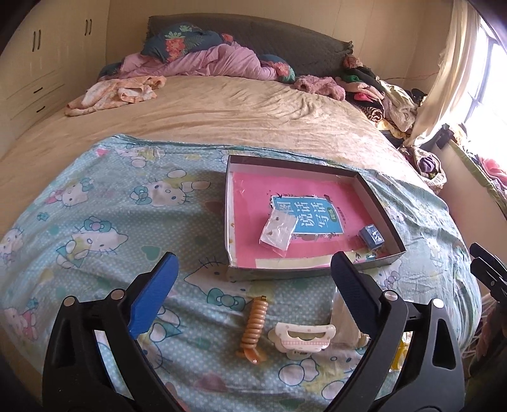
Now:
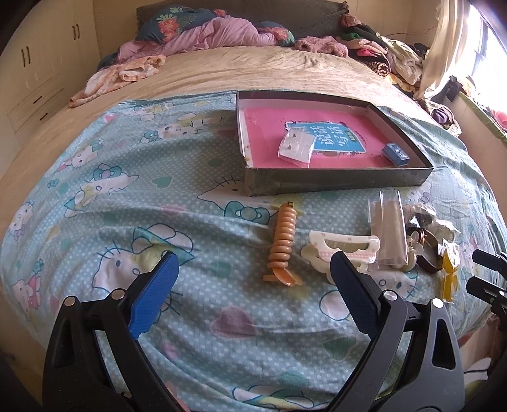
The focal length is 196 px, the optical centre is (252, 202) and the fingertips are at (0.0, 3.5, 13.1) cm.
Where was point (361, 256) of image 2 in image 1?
[316, 343]
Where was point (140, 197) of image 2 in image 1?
[132, 268]
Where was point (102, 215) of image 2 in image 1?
[96, 277]
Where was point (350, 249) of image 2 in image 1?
[309, 337]
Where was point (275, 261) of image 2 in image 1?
[246, 343]
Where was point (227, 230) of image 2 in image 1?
[209, 316]
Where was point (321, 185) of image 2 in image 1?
[293, 277]
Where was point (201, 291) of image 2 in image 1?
[187, 360]
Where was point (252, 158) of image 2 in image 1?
[235, 240]
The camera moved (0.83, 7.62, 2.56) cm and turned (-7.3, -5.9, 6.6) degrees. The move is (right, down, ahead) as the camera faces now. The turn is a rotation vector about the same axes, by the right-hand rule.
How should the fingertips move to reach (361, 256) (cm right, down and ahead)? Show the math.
Same point in image 1: (316, 343)
Lens distortion: too large to triangulate
Depth ≈ 14.9 cm
Right of the camera ≈ 9.5 cm
Down from the camera ≈ 4.8 cm
From the fingertips = (right, down, depth) - fingertips = (9.5, 4.8, 14.9) - (0.0, 3.5, 13.1) = (9.5, 1.3, 1.8) cm
Between the fingers? no
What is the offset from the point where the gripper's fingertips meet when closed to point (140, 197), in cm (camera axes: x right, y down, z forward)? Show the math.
Same point in image 1: (132, 268)
Lens distortion: too large to triangulate
Depth ≈ 20.0 cm
Right of the camera ≈ -13.0 cm
Down from the camera ≈ -0.6 cm
From the fingertips = (right, down, depth) - fingertips = (-13.0, -0.6, 20.0) - (0.0, 3.5, 13.1) = (-13.0, -4.1, 6.9) cm
Between the fingers? no
